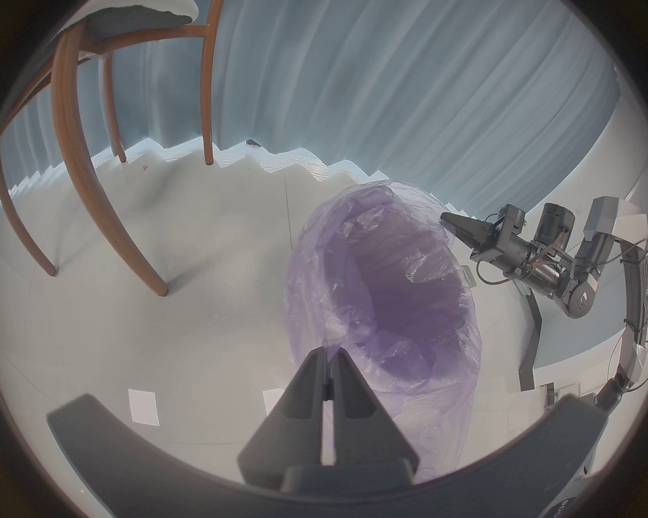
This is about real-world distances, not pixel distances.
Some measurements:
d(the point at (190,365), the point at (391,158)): 99.6 centimetres
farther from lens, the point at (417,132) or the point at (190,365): The point at (417,132)
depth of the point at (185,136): 42.8 centimetres
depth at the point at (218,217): 40.8 centimetres
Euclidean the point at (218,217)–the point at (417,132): 81.8 centimetres
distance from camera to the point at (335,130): 52.9 centimetres
